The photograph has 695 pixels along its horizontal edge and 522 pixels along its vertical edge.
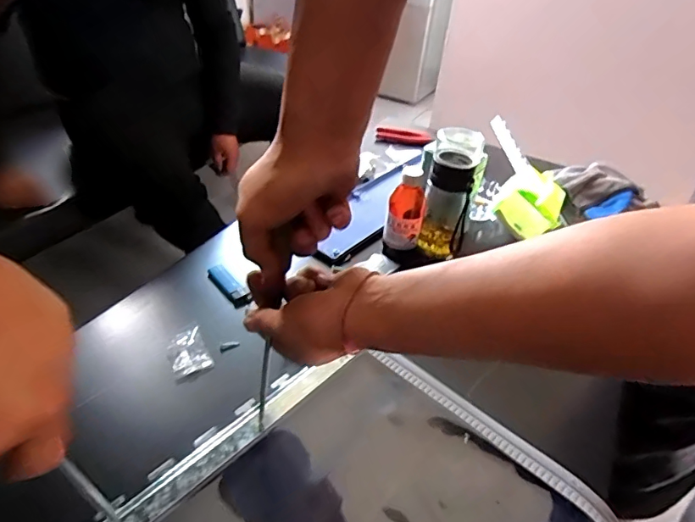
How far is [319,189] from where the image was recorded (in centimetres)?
35.7

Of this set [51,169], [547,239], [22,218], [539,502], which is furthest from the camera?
[51,169]

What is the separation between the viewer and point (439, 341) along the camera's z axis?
31.2 centimetres

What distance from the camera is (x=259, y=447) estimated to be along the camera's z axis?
0.49 metres

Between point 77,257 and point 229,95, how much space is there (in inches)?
23.04

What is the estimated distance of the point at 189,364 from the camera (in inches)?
22.26

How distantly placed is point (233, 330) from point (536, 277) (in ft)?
1.39

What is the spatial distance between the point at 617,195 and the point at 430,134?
0.39 meters

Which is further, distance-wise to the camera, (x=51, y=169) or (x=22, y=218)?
(x=51, y=169)

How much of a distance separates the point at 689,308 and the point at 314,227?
0.839 ft

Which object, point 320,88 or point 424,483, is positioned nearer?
point 320,88

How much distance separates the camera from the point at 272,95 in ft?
3.78

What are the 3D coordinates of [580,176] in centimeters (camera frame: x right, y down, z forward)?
(44.1, -16.0, 92.7)

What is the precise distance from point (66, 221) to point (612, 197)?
1.04m

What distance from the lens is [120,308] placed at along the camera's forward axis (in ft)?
2.07

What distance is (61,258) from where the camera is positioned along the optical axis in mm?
1234

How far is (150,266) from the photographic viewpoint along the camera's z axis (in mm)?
1381

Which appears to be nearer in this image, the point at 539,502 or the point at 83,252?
the point at 539,502

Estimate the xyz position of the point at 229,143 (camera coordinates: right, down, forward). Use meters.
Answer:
(-0.279, -0.277, 1.153)

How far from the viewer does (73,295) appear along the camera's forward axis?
126.3 centimetres

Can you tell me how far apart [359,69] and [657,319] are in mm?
224

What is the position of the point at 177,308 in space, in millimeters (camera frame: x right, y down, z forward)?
(-225, 63, 647)

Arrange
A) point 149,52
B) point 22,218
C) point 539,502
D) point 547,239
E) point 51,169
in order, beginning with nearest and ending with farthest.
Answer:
point 547,239 → point 539,502 → point 22,218 → point 149,52 → point 51,169
